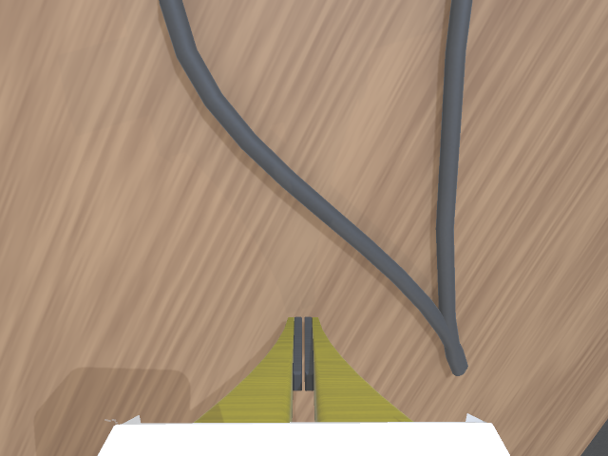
Measured from the camera, the closer of point <222, 1> and point <537, 57> is point <222, 1>.
Point <433, 28> appears at a camera distance of 11.0 centimeters.
Measured from the camera, the closer of point <384, 182> and point <464, 341> is point <384, 182>.
